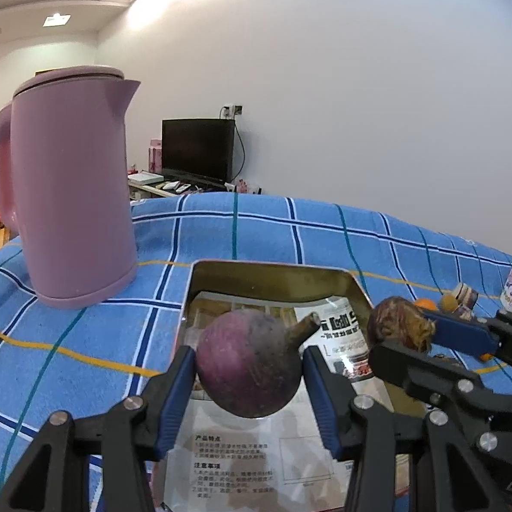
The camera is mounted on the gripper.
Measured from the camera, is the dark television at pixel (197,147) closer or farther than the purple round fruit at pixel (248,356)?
Farther.
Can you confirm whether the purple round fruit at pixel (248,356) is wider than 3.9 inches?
No.
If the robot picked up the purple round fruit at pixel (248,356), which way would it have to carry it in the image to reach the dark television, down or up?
Up.
